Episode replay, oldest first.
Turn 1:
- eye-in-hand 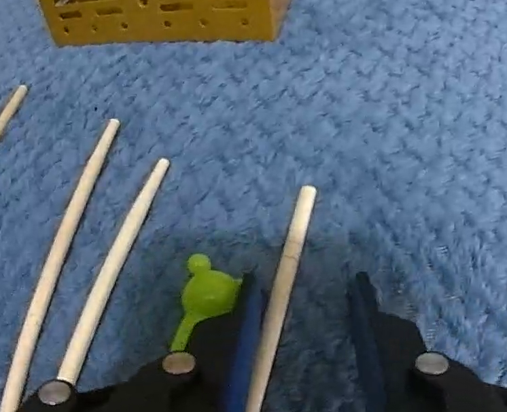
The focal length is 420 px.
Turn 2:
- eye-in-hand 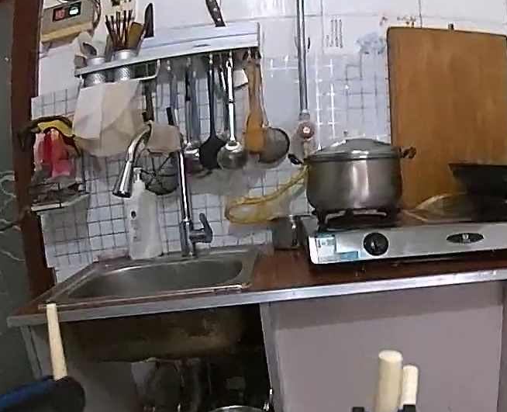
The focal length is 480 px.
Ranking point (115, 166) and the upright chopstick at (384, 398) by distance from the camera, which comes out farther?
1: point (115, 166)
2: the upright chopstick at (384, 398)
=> 1
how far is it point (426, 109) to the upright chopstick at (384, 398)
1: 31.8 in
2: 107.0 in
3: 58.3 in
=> 3
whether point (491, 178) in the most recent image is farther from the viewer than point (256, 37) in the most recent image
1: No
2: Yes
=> 1
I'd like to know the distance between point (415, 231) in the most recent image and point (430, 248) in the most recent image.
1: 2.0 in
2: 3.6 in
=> 1
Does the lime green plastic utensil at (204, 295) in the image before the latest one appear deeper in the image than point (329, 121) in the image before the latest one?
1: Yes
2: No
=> 2
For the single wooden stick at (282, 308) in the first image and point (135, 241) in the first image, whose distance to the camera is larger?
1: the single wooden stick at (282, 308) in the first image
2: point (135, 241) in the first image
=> 2
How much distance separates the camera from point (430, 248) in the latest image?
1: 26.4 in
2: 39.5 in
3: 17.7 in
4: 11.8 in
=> 2
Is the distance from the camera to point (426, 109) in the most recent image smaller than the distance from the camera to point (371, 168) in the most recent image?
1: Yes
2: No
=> 2
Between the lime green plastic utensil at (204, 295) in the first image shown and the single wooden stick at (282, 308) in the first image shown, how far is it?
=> 0.9 in
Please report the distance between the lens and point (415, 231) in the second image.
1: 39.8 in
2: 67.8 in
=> 1
